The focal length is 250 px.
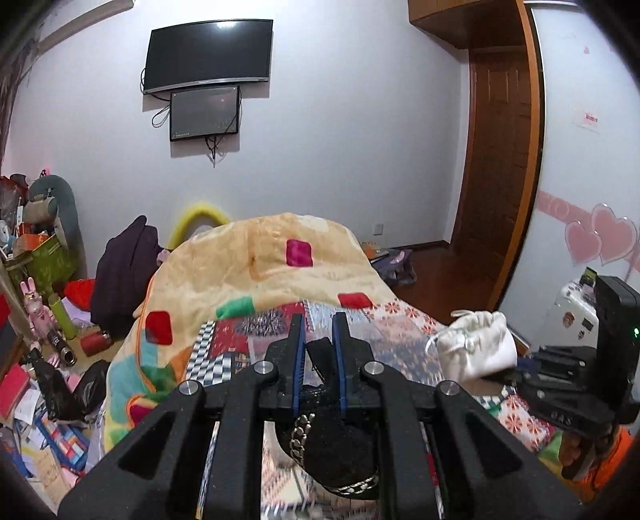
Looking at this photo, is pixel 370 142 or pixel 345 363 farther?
pixel 370 142

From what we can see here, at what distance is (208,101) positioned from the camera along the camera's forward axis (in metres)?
1.013

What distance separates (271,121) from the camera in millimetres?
1262

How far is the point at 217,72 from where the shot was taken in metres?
0.948

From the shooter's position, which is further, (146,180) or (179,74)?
(146,180)

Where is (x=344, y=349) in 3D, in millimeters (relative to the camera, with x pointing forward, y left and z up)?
(96, -10, -38)

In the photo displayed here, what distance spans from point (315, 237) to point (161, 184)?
3.450 feet

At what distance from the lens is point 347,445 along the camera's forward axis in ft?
0.255

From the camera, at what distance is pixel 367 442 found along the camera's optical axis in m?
0.077

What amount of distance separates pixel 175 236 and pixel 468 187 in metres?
2.352

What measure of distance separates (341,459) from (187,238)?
1.533 metres

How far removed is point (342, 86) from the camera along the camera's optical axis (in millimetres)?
1297

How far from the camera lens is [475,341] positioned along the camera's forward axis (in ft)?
0.519

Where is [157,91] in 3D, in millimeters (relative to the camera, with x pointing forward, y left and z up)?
(882, 887, 907)

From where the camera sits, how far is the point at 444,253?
7.185 feet

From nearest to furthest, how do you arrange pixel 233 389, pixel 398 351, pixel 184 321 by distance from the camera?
1. pixel 233 389
2. pixel 398 351
3. pixel 184 321

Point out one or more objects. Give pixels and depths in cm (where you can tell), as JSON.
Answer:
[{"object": "wooden door", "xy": [496, 160], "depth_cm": 151.4}, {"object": "peach blanket", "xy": [272, 264], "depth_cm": 70.7}, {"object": "pouch", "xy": [476, 348], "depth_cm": 15.5}, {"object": "silver chain", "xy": [298, 440]}]

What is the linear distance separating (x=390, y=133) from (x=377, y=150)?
17.2 centimetres
